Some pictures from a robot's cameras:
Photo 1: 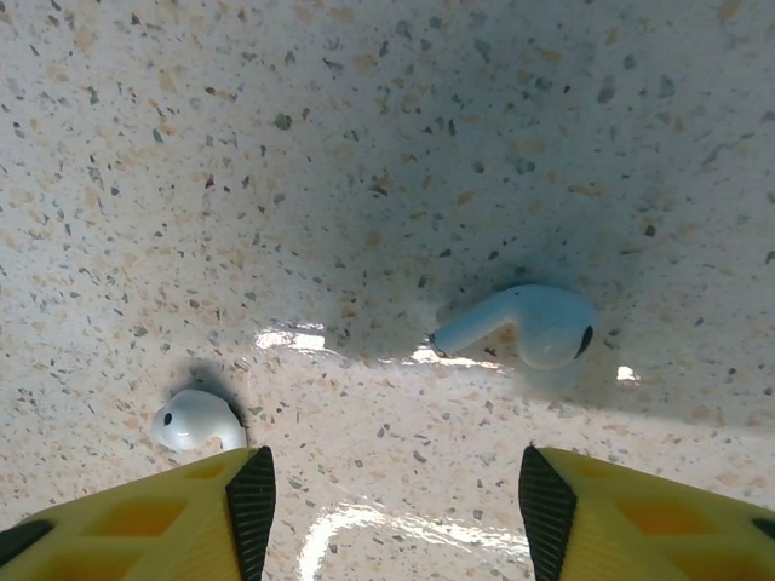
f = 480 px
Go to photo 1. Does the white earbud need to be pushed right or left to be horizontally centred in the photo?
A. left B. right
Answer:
A
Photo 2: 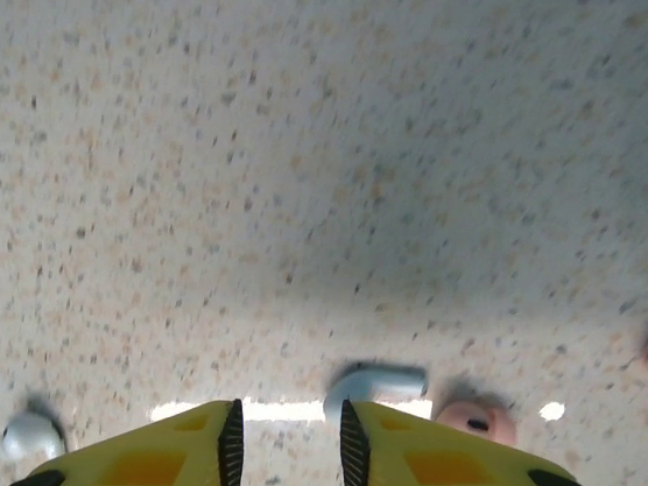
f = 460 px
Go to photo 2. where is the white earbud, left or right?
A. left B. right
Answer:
A
